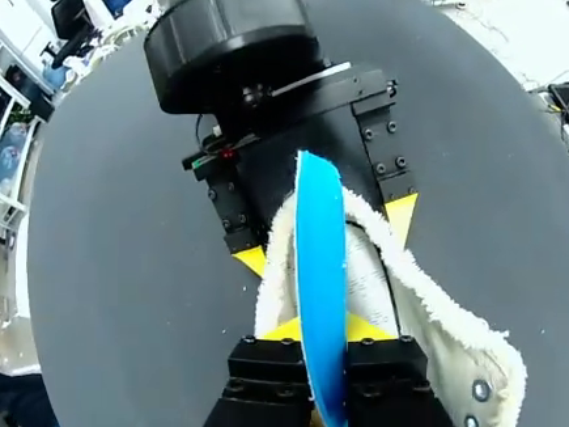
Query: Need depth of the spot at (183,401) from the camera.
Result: about 6.9 in
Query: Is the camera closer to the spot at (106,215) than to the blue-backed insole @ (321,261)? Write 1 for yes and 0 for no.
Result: 0
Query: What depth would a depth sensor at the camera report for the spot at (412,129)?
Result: about 7.5 in
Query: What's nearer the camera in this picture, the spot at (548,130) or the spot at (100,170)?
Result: the spot at (548,130)
